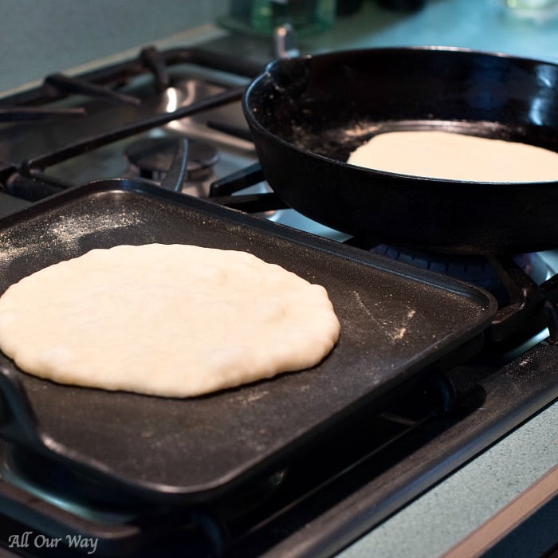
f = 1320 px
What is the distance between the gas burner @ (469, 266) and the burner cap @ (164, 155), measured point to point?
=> About 27 centimetres.
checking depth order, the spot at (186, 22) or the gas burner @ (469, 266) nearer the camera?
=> The gas burner @ (469, 266).
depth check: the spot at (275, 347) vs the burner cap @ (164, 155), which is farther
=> The burner cap @ (164, 155).
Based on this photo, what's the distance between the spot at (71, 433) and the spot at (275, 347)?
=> About 12 centimetres.
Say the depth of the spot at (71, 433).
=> About 66 centimetres.
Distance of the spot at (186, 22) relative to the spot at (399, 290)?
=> About 61 centimetres.
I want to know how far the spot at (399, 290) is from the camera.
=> About 76 centimetres.
